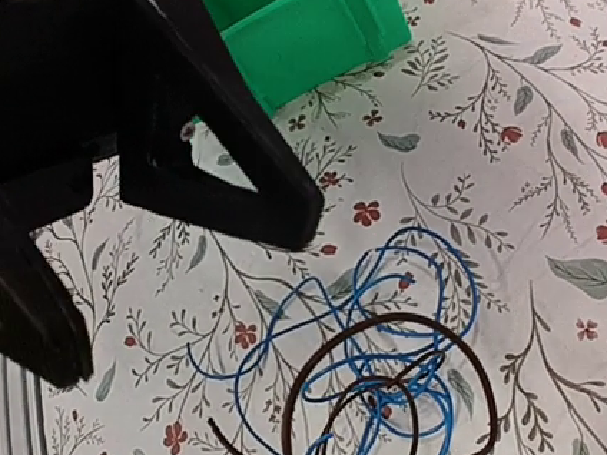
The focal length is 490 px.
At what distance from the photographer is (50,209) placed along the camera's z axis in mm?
131

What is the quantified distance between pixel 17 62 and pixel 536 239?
223 millimetres

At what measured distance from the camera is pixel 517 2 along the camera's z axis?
0.294m

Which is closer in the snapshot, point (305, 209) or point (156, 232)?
point (305, 209)

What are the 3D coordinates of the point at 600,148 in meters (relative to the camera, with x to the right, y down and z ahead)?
(0.157, -0.044, 0.225)

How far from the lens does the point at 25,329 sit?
62 millimetres

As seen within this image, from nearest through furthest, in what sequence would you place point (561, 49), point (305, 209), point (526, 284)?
point (305, 209), point (526, 284), point (561, 49)

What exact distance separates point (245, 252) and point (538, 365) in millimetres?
178

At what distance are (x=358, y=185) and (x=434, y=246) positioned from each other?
0.062 m

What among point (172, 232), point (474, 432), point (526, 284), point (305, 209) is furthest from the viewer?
point (172, 232)

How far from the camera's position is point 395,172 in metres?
0.274

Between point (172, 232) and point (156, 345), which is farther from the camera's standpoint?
point (172, 232)

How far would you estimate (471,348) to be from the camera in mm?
211

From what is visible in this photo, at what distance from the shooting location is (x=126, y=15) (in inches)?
4.60

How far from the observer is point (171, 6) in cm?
11.5

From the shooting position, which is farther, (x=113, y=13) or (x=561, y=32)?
(x=561, y=32)

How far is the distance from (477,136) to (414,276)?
0.090 meters

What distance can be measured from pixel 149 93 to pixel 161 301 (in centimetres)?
20.8

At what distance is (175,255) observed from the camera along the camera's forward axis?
0.320 meters

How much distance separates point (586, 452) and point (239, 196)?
17.6 centimetres

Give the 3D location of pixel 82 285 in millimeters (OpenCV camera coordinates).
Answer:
(-172, 43, 352)

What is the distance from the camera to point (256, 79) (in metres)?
0.310

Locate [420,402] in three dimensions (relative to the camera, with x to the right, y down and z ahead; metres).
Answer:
(0.054, 0.079, 0.209)
